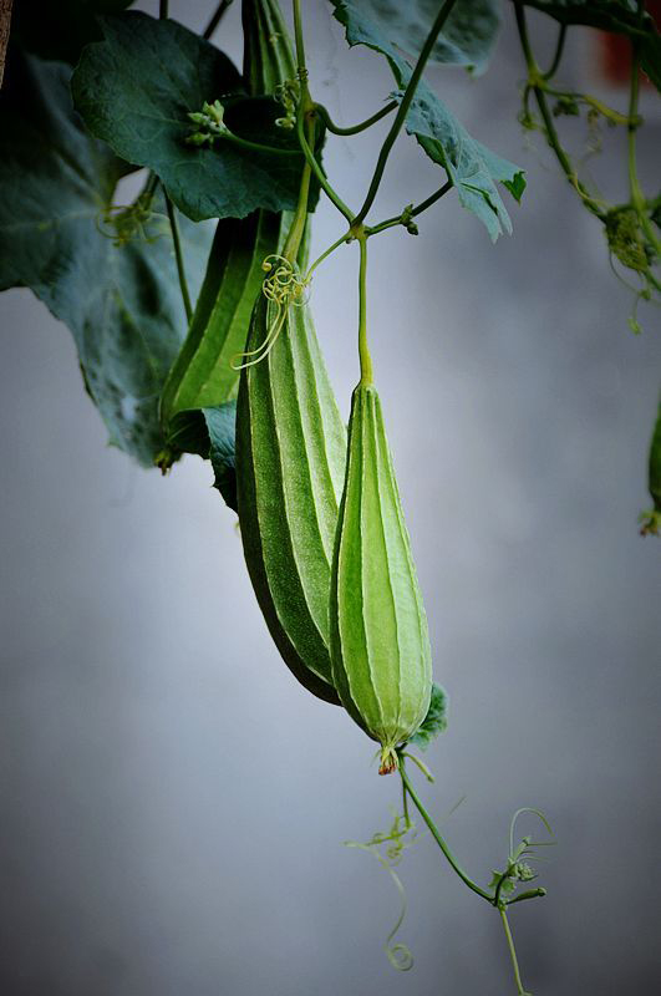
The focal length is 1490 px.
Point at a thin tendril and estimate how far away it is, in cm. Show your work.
Position in the image: (278, 305)
Edges: (253, 365), (291, 263)
Apparent size = √((291 - 253)² + (365 - 263)²) = 109 px
Physical size ≈ 5.7 cm
Depth = focal length × physical size / apparent size = 1490 × 5.7 / 109 = 77.9 cm
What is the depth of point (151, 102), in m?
0.889
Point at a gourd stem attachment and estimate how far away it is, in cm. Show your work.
Position in the image: (364, 314)
Edges: (361, 225), (365, 386)
Apparent size = √((365 - 361)² + (386 - 225)²) = 161 px
Physical size ≈ 7.9 cm
Depth = focal length × physical size / apparent size = 1490 × 7.9 / 161 = 73.1 cm
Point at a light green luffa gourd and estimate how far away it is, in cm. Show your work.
Position in the image: (289, 487)
Edges: (285, 304), (319, 696)
Apparent size = √((319 - 285)² + (696 - 304)²) = 393 px
Physical size ≈ 20.4 cm
Depth = focal length × physical size / apparent size = 1490 × 20.4 / 393 = 77.3 cm
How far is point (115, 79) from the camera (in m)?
0.877
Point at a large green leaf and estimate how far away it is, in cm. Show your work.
Position in the image: (159, 123)
Edges: (95, 44), (291, 208)
Apparent size = √((291 - 95)² + (208 - 44)²) = 256 px
Physical size ≈ 15.2 cm
Depth = focal length × physical size / apparent size = 1490 × 15.2 / 256 = 88.5 cm
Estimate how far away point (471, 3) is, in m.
0.908
